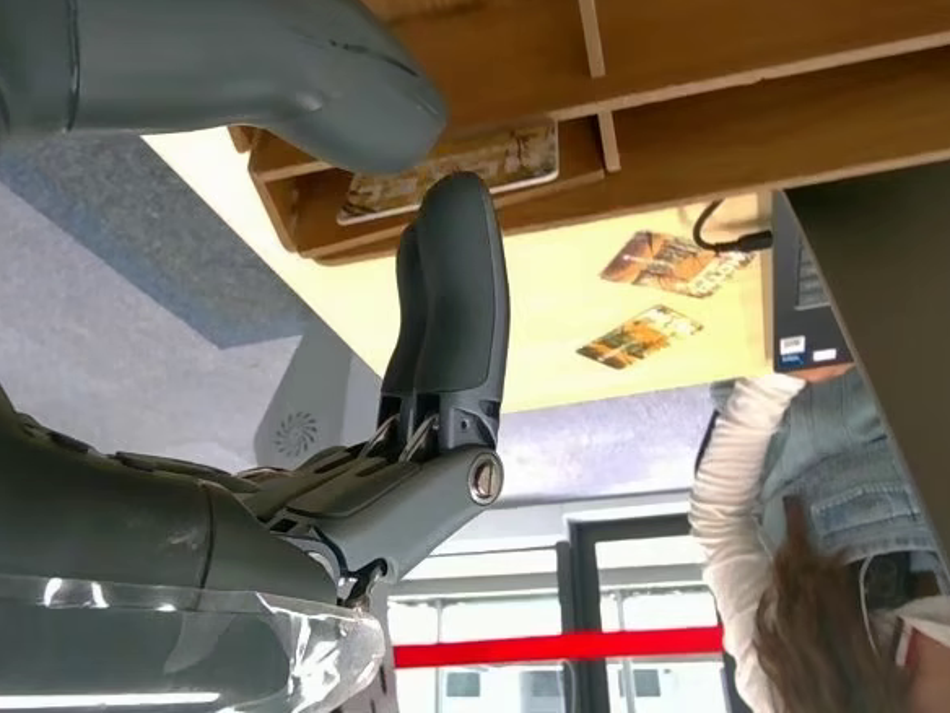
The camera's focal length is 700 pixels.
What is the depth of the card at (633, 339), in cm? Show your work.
Physical span ~ 7.8 cm
Endpoints: (594, 360), (683, 315)
Apparent span = sqrt((683 - 594)**2 + (360 - 315)**2) = 100 px
Distance = focal length * physical span / apparent span = 700 * 7.8 / 100 = 54.6 cm
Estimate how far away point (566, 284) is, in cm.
46.5
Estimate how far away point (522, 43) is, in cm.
19.6
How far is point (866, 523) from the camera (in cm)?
69.7
